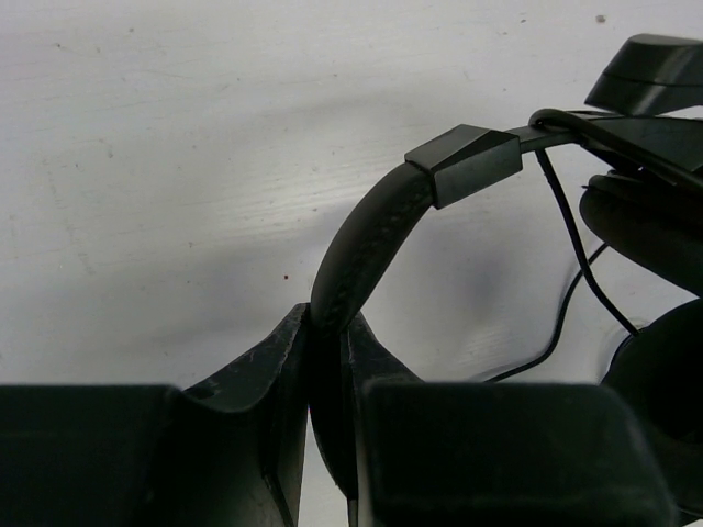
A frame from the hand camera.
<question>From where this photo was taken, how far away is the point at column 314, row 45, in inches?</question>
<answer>About 9.7 inches from the camera.</answer>
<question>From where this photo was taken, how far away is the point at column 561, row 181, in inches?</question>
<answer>About 10.9 inches from the camera.</answer>
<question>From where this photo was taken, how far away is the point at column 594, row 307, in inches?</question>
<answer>About 11.2 inches from the camera.</answer>
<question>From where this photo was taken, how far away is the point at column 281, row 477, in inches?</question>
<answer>About 3.2 inches from the camera.</answer>
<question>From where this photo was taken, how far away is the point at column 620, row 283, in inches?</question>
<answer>About 11.3 inches from the camera.</answer>
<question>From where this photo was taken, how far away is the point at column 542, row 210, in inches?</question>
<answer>About 10.8 inches from the camera.</answer>
